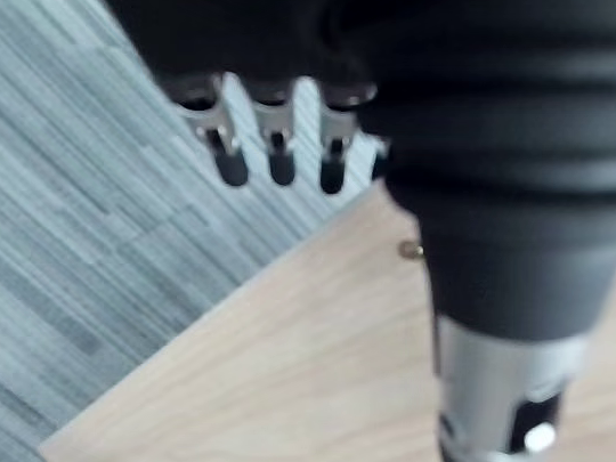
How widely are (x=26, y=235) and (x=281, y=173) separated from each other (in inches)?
25.26

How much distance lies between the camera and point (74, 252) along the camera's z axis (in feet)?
2.197

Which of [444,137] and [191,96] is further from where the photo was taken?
[191,96]

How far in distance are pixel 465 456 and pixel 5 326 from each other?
690 mm

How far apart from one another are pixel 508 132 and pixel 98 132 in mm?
967

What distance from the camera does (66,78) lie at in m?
0.869

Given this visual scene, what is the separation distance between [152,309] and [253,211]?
0.420m

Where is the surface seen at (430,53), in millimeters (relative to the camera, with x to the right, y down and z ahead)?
(16, -22, 44)

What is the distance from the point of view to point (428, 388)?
11.6 cm

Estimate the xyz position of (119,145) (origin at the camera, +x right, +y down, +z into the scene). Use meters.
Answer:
(-0.437, -0.199, 0.861)

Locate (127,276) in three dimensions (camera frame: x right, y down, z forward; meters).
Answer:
(-0.353, 0.090, 0.705)

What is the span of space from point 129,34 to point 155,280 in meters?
0.735

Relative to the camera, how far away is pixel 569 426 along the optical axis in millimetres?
92

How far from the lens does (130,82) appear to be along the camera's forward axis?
0.996m

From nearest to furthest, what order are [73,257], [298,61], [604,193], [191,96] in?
[604,193] → [298,61] → [191,96] → [73,257]

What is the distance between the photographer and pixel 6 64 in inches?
31.07

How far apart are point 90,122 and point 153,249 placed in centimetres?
33.4

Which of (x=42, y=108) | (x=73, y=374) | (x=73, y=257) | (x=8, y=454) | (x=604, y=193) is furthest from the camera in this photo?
(x=42, y=108)

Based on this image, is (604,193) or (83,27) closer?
(604,193)

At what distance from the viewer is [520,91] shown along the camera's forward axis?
0.131 feet

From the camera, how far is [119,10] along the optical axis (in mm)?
66

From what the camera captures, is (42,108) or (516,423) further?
(42,108)

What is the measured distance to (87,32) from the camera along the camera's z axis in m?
0.990
